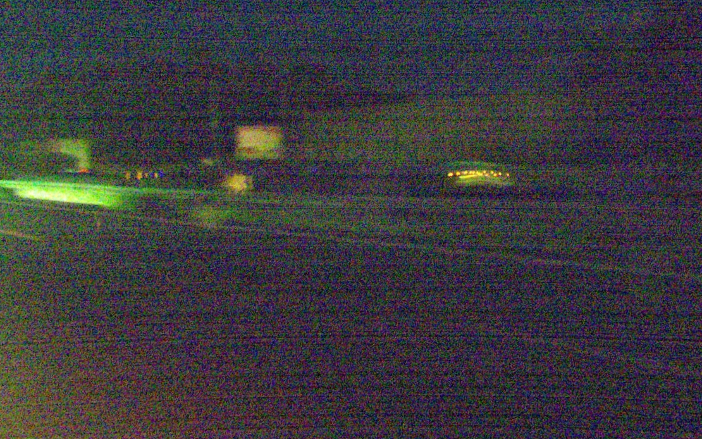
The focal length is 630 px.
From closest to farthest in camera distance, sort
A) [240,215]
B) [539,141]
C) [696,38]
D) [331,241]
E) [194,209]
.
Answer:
[331,241]
[240,215]
[194,209]
[696,38]
[539,141]

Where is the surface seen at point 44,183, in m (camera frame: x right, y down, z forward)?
(-13.85, -1.67, 30.41)

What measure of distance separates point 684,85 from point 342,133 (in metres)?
29.4

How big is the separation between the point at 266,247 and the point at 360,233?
2.76 meters

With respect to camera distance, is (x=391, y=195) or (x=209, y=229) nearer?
(x=391, y=195)

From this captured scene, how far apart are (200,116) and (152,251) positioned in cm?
6051

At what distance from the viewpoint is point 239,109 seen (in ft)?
213

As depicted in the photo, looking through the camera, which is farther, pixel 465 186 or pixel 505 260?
pixel 465 186

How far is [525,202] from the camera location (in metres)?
12.8

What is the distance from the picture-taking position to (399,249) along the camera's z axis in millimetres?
11767

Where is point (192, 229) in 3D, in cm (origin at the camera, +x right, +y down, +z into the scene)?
(-407, 23, 1707)

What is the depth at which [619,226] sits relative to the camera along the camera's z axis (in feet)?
35.1

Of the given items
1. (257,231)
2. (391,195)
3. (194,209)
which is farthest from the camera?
(194,209)

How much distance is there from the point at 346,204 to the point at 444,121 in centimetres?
3094

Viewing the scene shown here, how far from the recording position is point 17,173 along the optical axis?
34.7 meters

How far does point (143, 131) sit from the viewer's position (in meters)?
81.1

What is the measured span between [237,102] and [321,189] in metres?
55.8

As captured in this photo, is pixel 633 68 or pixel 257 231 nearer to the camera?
pixel 257 231

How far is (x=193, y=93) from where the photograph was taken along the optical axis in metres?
72.8

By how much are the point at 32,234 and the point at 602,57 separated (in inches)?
1393

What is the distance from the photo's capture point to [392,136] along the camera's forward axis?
4946 cm

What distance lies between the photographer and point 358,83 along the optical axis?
63.4 m

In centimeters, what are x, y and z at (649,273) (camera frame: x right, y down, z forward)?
(414, 74, 848)
